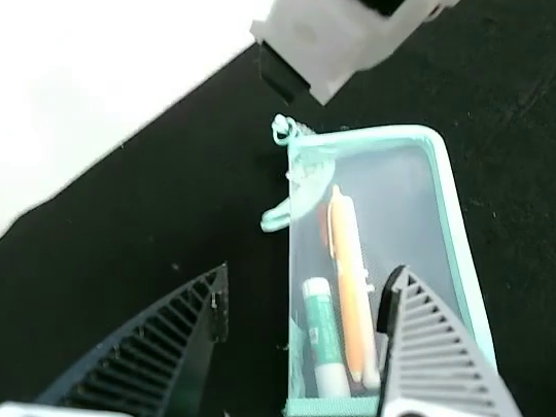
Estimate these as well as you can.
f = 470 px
How far from the camera would you say the pen near [347, 274] is?
A: 22.0 centimetres B: 45.2 centimetres C: 15.3 centimetres D: 31.5 centimetres
Answer: D
Hey, how wide's the pen near [347, 274]?
A: 2.0 centimetres B: 3.4 centimetres
Answer: A
What is the true length of the pen near [347, 274], not its size in pixels?
A: 7.7 centimetres B: 14.5 centimetres
Answer: B
